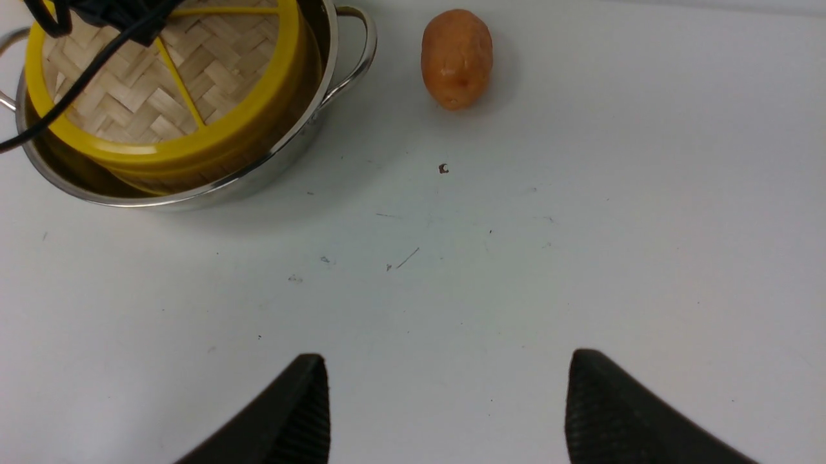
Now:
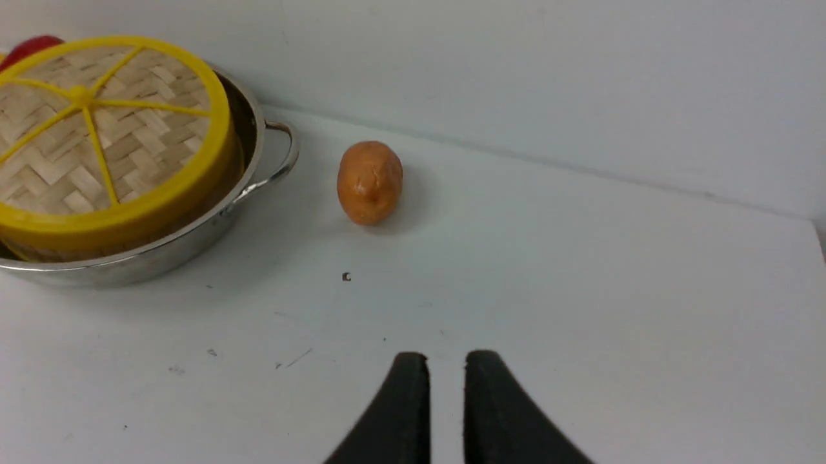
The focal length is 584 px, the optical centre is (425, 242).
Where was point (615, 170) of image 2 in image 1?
[746, 0]
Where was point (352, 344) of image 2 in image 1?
[458, 242]
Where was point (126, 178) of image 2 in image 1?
[207, 96]
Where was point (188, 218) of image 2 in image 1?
[276, 130]
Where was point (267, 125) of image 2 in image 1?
[338, 11]
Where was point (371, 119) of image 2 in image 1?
out of view
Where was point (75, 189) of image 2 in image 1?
[158, 114]
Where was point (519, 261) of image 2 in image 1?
[632, 130]
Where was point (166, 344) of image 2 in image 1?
[280, 257]
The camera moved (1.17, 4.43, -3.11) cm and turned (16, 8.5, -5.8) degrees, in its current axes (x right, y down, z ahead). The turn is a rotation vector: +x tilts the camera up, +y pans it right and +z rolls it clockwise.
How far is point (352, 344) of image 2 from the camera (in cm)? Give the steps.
In image 1: (458, 242)
Lens distortion: small
Without the rotation = (458, 242) rotated by (-16, -8.5, 5.8) degrees = (362, 409)
Disparity in y = 409 - 344 = 65 px
Pixels from centre = 409 - 242 = 167 px
Depth = (focal length · move down - pixels from centre · move ahead) / disparity = (584 · 4.43 - 167 · (-3.11)) / 65 = (2587.12 - (-519.37)) / 65 = 3106.49 / 65 = 47.8 cm
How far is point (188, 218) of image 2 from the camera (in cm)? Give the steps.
In image 1: (276, 130)
Lens distortion: small
Without the rotation = (276, 130) rotated by (-16, -8.5, 5.8) degrees = (187, 274)
Disparity in y = 274 - 218 = 56 px
Pixels from centre = 274 - 242 = 32 px
Depth = (focal length · move down - pixels from centre · move ahead) / disparity = (584 · 4.43 - 32 · (-3.11)) / 56 = (2587.12 - (-99.52)) / 56 = 2686.64 / 56 = 48.0 cm
